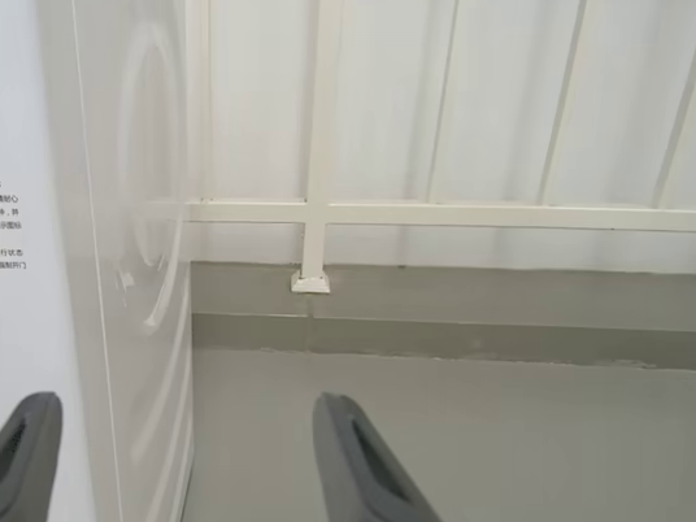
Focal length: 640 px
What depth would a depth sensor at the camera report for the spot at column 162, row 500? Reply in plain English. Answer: I'd say 602mm.
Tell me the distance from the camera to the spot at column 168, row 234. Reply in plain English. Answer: Somewhere near 609mm.
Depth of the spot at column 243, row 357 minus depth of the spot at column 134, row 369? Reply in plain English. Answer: 760mm farther.
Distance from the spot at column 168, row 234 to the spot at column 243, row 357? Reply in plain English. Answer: Approximately 636mm.
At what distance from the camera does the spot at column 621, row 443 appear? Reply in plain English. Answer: 1070mm from the camera.
